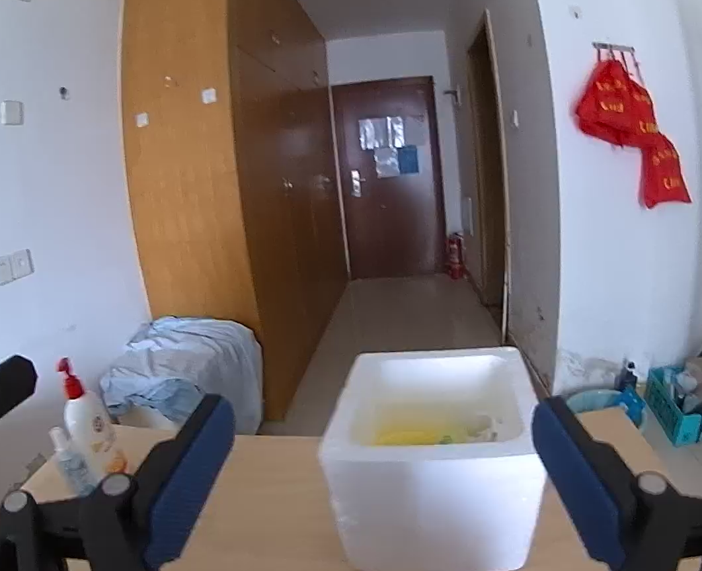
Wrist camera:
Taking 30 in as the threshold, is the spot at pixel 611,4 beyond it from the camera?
yes

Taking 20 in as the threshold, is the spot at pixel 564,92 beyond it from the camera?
yes

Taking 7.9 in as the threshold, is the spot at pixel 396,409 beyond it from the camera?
yes

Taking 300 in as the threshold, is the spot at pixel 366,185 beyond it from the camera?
no

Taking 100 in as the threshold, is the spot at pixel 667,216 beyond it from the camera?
no

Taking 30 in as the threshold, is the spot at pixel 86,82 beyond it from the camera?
yes

